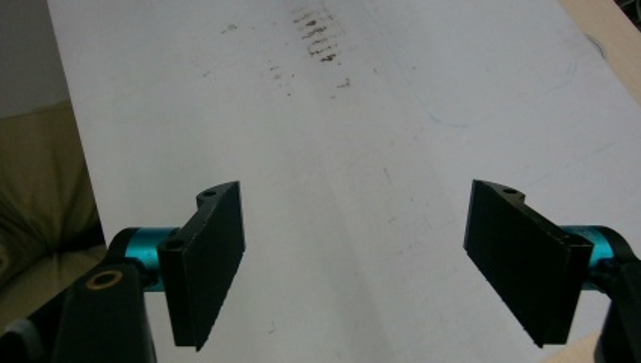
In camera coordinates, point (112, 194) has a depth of 10.8 in.
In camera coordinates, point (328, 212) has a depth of 10.9 in.
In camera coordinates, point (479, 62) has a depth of 12.9 in.
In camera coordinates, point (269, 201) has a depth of 10.9 in.
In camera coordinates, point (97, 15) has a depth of 12.9 in.
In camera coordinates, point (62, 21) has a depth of 12.7 in.
